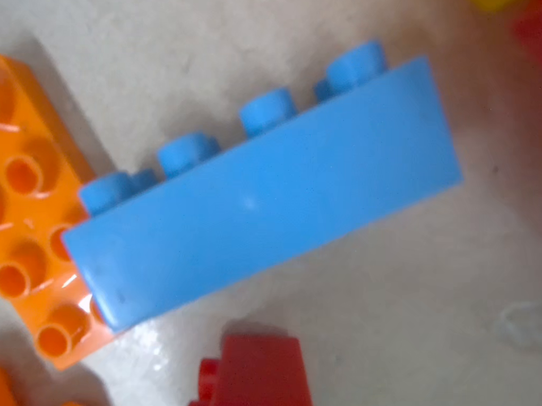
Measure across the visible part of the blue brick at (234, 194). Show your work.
Actual size ≈ 6.3 cm
Edges: (77, 266), (438, 102)
Size in the image = √((438 - 77)² + (266 - 102)²) = 397 px
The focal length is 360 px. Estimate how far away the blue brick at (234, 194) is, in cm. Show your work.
Depth = focal length × actual size / size in the image = 360 × 6.3 / 397 = 5.7 cm
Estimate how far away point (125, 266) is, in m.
0.062
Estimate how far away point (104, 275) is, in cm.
6.2
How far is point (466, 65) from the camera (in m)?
0.080
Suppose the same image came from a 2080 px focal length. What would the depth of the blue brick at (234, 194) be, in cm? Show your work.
Depth = focal length × actual size / size in the image = 2080 × 6.3 / 397 = 33.0 cm
